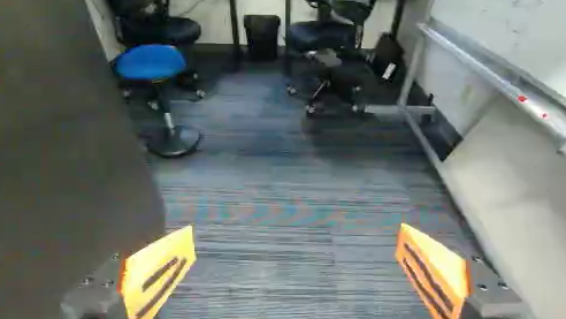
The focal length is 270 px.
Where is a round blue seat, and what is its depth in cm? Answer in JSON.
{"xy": [152, 61], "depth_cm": 134.7}
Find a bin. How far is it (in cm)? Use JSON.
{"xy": [262, 27], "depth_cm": 280.8}
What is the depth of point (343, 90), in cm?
239.0
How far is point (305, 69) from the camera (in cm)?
279.1
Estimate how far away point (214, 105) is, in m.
2.19
